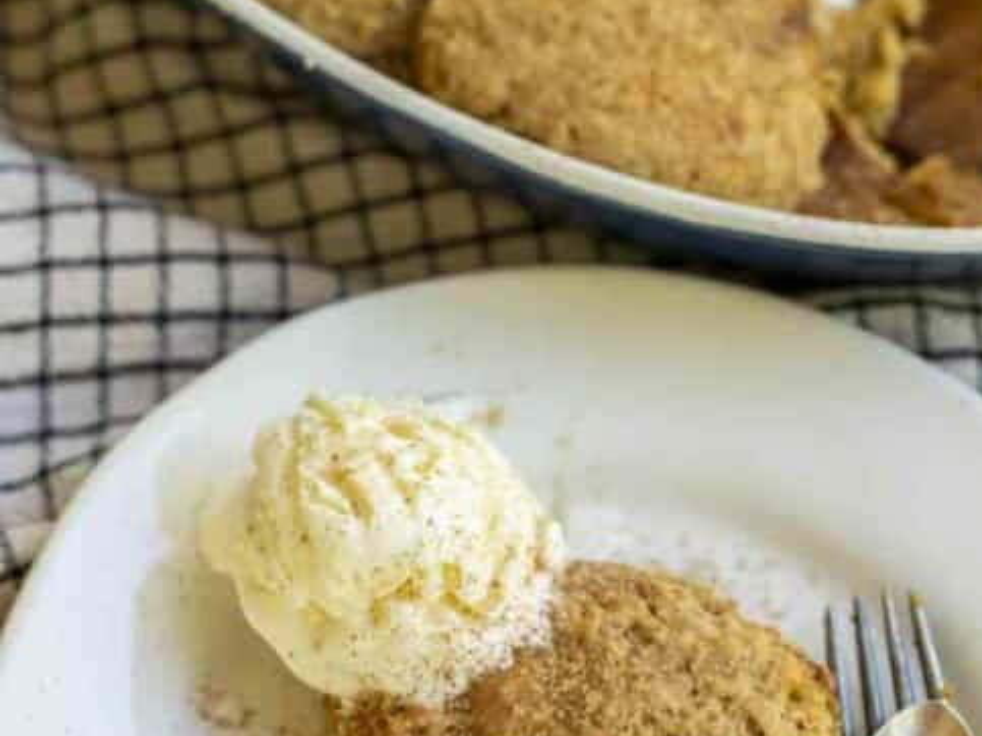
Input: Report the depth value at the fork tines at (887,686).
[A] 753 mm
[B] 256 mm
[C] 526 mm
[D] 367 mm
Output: [C]
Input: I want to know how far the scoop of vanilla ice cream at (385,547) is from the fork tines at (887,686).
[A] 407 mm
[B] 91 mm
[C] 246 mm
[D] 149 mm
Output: [B]
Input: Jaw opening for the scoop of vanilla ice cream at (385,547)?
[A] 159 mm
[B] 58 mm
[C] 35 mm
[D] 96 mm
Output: [B]
